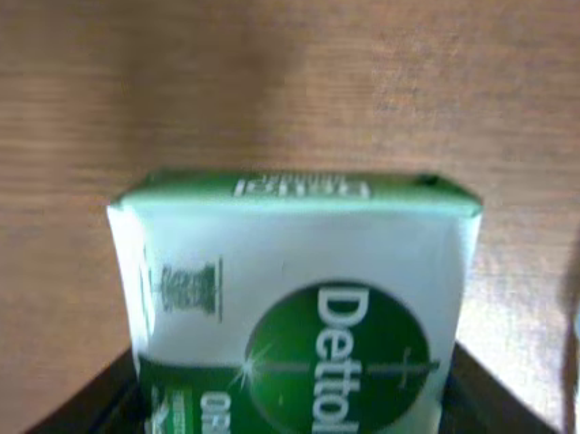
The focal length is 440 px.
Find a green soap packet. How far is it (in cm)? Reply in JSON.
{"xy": [294, 270], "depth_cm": 6.4}
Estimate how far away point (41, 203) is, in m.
0.173
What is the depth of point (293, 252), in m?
0.064
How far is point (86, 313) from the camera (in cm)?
18.4
